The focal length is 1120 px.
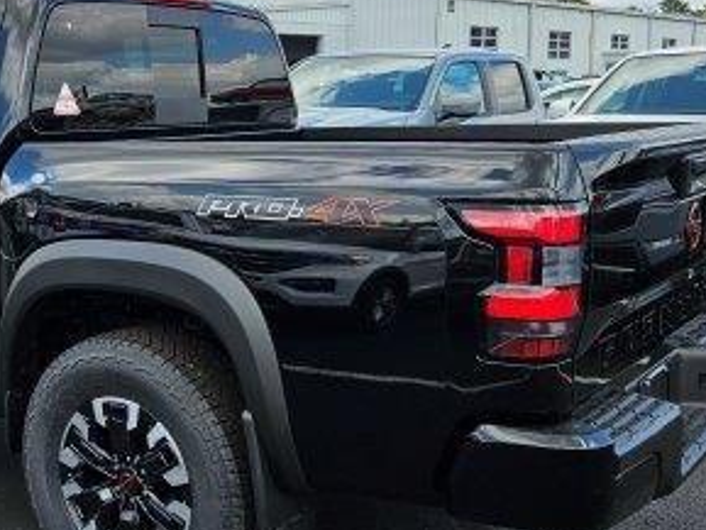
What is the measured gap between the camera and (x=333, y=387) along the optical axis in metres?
2.84

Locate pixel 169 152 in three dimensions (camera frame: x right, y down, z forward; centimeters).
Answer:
(-51, -32, 311)

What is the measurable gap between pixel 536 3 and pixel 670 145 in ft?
152

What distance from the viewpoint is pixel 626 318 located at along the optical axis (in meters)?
3.05

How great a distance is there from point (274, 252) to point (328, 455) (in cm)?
53

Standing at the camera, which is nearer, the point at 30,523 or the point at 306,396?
the point at 306,396

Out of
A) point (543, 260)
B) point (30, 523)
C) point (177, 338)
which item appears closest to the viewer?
point (543, 260)

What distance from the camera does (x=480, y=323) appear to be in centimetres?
266

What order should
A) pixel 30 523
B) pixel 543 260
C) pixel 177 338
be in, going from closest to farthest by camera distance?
pixel 543 260 < pixel 177 338 < pixel 30 523

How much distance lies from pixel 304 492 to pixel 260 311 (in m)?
0.52

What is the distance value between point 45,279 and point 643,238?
165 cm

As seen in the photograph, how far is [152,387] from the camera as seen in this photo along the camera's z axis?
3.05m

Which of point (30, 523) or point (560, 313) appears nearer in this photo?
point (560, 313)

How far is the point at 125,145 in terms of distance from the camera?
319 centimetres

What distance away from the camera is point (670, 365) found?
129 inches

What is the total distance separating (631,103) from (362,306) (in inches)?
205

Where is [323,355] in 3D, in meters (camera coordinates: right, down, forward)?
(-0.08, 0.23, 2.83)

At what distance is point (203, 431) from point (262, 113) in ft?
6.24

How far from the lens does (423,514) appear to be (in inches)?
165

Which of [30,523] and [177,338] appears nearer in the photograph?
[177,338]

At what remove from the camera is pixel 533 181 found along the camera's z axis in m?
2.62

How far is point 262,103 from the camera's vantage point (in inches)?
180

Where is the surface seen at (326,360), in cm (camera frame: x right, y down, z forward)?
(-7, 24, 283)
